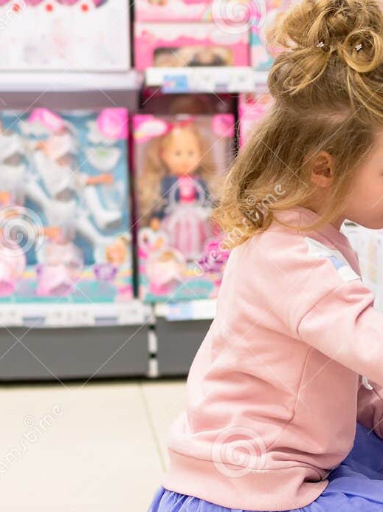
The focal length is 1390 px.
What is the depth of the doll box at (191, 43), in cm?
364.3
